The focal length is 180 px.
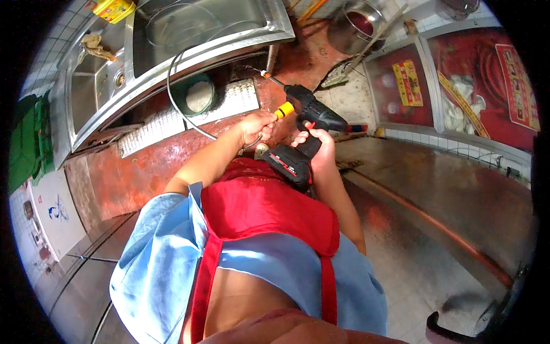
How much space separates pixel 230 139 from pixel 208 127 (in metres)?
0.899

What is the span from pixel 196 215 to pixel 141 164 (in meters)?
1.403

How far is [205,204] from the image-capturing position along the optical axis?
0.231 m

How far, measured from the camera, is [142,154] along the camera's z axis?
1.118m

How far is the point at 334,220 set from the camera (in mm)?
280

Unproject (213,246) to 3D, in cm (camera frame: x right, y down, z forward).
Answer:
(-7.1, 8.0, 17.8)

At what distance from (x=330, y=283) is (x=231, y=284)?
0.118 meters

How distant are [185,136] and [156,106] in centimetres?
37.2

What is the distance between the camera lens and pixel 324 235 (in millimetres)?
230

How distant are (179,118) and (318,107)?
1147mm

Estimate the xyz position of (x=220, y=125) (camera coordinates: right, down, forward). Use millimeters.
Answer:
(-400, -357, 1184)

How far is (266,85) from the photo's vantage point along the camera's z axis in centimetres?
112.6

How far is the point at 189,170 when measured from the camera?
1.071 ft

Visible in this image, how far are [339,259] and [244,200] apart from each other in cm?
15.7

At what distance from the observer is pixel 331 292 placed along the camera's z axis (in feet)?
0.554

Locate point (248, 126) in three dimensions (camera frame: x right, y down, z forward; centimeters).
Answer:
(-7.0, -12.1, 42.2)

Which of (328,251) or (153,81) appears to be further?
(153,81)

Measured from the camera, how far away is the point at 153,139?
1.156 metres

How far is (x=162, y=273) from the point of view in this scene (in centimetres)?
13.1
